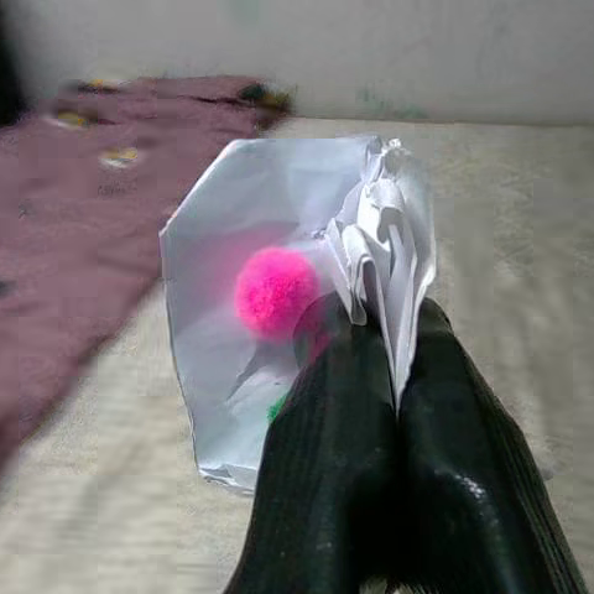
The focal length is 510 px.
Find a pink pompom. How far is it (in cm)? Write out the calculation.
Pixel: (276, 284)
Edges: (248, 329), (299, 253)
Apparent size = sqrt((299 - 248)**2 + (329 - 253)**2) = 92 px
Real size ~ 2.0 cm
Distance from the camera = focal length * real size / apparent size = 510 * 2.0 / 92 = 11.1 cm
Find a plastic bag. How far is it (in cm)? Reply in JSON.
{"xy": [339, 201], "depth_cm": 11.5}
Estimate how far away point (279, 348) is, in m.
0.112
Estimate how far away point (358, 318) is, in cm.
8.2
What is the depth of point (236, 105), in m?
1.183
